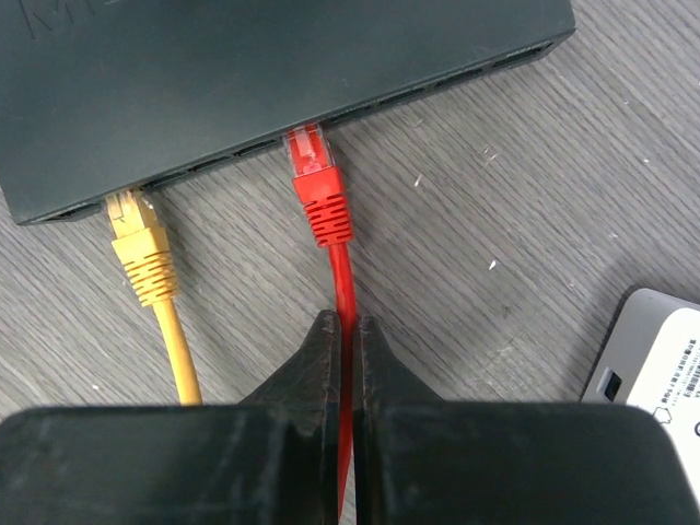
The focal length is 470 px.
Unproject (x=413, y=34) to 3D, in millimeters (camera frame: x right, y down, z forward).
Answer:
(16, -57, 118)

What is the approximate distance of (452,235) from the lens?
145 millimetres

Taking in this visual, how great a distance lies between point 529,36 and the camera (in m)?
0.116

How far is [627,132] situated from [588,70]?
0.84 inches

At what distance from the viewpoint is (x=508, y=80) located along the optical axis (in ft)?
0.454

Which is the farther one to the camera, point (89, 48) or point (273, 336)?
point (273, 336)

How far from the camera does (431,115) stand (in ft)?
0.466

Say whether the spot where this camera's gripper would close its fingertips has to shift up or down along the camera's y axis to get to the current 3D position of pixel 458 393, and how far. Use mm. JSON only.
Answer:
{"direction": "down", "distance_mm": 22}

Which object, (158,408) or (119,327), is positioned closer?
(158,408)

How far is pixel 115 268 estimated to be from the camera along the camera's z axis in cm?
15.8

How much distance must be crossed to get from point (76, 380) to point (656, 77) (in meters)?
0.209

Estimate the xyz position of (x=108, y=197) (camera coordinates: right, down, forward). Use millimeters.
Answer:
(-69, -19, 136)

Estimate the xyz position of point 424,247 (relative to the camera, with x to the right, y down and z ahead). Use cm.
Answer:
(2.3, -0.5, 14.7)

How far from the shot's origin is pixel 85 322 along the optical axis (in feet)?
0.530

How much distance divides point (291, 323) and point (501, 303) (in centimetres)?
6.7

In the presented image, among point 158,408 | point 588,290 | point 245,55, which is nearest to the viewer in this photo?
point 158,408

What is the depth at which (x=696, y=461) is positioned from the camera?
4.78 inches

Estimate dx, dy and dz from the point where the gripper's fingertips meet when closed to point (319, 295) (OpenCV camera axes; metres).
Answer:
(-0.009, -0.009, 0.003)

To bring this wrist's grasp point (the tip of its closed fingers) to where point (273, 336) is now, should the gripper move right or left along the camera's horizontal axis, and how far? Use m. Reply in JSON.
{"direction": "left", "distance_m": 0.025}

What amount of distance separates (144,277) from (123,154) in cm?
3.5

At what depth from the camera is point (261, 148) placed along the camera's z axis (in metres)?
0.143

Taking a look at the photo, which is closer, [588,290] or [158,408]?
[158,408]

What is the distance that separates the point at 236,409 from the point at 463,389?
0.128 meters

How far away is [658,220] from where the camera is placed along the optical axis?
0.138 m

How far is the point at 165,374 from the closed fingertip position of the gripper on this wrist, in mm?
66

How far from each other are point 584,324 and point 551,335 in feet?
0.034

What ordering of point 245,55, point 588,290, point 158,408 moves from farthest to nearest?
point 588,290 > point 245,55 > point 158,408
